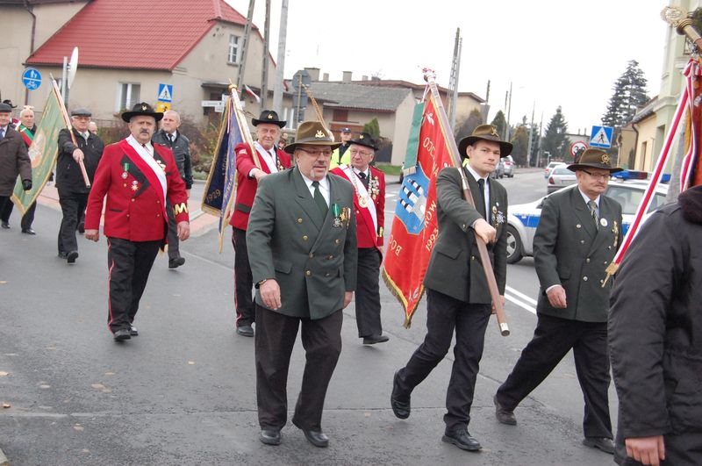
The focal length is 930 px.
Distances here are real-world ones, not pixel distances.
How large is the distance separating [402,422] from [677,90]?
3033 cm

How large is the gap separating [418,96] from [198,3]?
27.4 metres

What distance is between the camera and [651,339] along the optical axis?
10.3 feet

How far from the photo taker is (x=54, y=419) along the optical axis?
217 inches

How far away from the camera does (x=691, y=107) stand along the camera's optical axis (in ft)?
16.6

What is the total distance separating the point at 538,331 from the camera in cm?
607

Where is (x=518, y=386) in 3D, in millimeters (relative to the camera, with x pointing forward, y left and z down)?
(6160, -1108, 1018)

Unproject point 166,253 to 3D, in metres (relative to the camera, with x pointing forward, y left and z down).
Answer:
(12.62, 2.51, 0.27)

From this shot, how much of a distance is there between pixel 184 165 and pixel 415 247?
530cm

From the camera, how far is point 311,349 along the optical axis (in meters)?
5.50

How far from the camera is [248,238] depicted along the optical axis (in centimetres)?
537

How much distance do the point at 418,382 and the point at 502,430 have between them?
0.65 metres

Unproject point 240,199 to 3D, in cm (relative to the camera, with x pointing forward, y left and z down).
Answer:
(830, 98, -30)

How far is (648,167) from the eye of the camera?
40.2 metres

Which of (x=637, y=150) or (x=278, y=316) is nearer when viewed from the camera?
(x=278, y=316)

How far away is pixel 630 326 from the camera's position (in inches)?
125

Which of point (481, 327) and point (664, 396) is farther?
point (481, 327)

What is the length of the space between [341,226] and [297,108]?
17073mm

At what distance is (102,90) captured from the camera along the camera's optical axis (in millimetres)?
48000

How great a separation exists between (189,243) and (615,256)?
9765mm

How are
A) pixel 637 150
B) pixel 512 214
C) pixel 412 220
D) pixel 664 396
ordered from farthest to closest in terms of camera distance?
pixel 637 150
pixel 512 214
pixel 412 220
pixel 664 396

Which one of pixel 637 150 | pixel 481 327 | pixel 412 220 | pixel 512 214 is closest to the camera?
pixel 481 327

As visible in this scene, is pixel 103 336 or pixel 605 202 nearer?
pixel 605 202
